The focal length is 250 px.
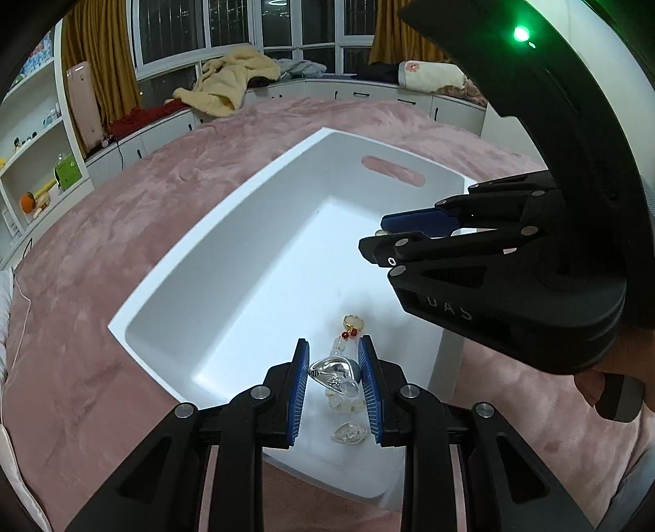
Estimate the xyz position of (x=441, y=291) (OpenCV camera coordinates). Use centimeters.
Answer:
(3.5, 0.3, 7.5)

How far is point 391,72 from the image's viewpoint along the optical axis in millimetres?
1307

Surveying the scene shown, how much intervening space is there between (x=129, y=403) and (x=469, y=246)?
0.921 ft

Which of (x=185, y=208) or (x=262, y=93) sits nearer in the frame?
(x=185, y=208)

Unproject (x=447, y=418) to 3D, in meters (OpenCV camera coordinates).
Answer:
(0.037, 0.043, 0.065)

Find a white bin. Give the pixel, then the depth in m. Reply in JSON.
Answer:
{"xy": [229, 229], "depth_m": 0.171}

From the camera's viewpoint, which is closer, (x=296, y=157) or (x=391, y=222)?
(x=391, y=222)

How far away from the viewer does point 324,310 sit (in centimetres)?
23.6

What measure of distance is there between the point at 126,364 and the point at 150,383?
0.127 ft

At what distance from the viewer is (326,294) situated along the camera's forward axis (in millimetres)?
246

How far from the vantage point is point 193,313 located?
165 mm

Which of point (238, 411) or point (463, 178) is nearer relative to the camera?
point (238, 411)

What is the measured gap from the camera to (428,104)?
126.2 centimetres

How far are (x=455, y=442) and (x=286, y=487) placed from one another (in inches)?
5.85

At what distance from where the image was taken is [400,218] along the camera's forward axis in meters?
0.16

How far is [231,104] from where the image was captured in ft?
3.89

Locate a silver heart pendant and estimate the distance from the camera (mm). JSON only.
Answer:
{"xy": [334, 370], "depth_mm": 107}

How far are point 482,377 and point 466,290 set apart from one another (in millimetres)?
185

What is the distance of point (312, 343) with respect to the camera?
217 millimetres
